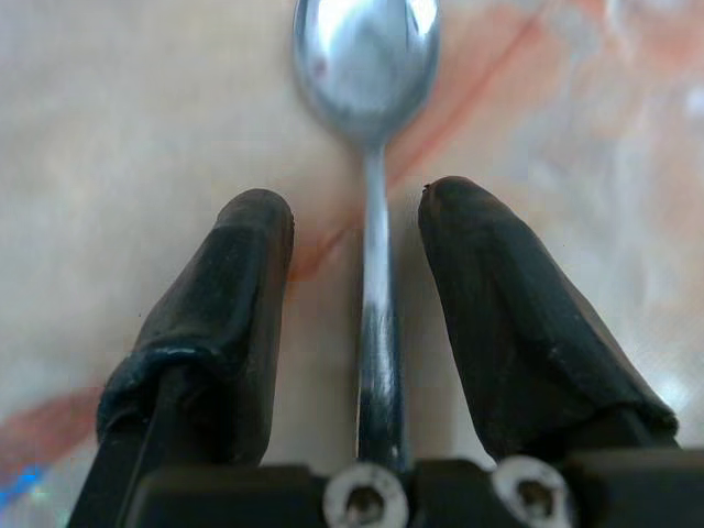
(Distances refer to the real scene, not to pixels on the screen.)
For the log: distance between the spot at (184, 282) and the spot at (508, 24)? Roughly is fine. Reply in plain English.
A straight line from the spot at (184, 282) to the spot at (508, 24) would be 130 mm long.
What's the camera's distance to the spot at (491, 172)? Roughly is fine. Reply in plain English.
From the lens, the spot at (491, 172) is about 119 mm away.
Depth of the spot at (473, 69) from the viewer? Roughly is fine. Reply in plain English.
From where the picture was taken, the spot at (473, 69) is about 130 mm away.
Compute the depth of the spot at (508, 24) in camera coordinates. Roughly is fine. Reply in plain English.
Measured from the camera, the spot at (508, 24) is 138 mm away.
